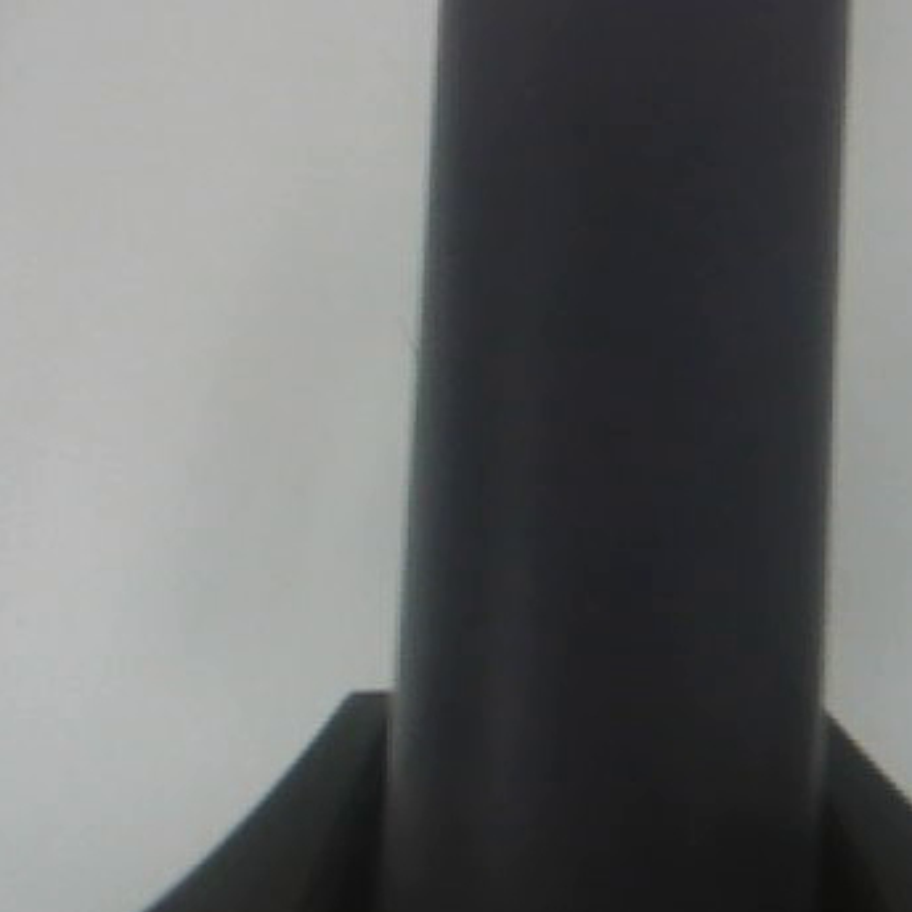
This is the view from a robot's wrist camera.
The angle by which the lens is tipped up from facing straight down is 11°.
